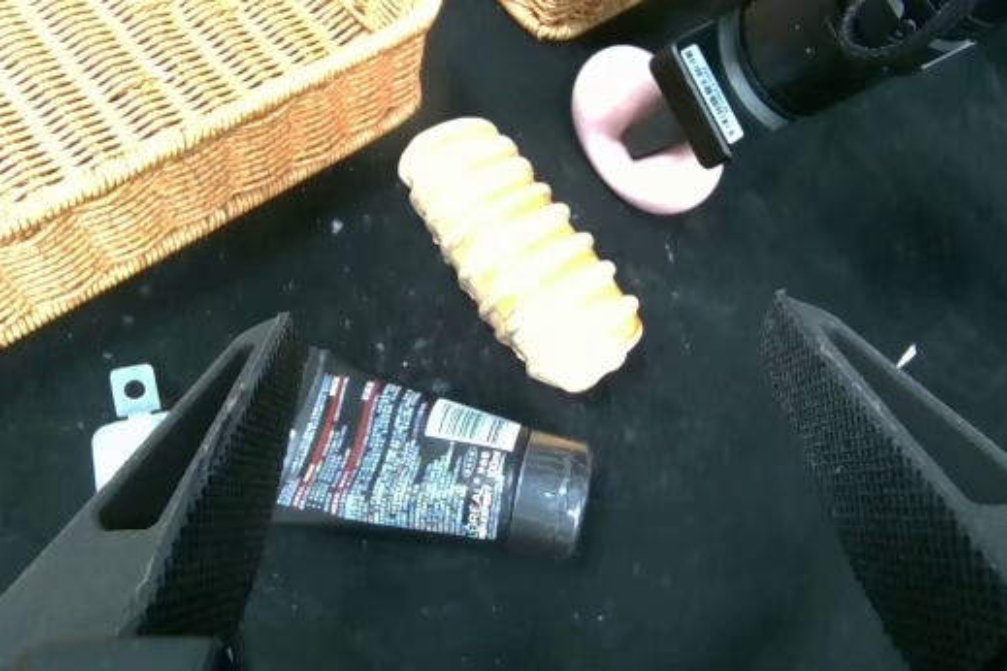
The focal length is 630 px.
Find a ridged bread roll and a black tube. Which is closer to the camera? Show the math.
Ridged bread roll: at (559, 313), depth: about 27.6 cm
Black tube: at (408, 462), depth: about 24.6 cm
Depths: 24.6 < 27.6
Closer to the camera: black tube
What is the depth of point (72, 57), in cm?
30.0
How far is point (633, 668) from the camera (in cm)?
26.2
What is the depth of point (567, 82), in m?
0.370
